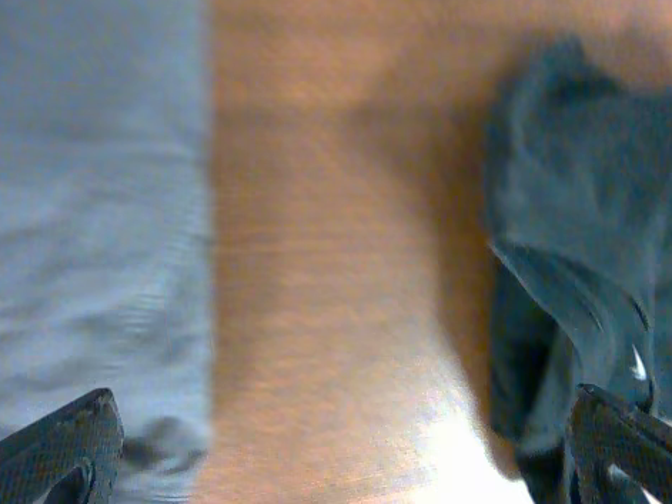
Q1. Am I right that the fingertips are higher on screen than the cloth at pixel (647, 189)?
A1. no

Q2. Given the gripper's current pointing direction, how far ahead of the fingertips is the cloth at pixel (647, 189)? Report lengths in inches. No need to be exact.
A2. 6

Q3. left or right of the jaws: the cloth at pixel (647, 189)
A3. right

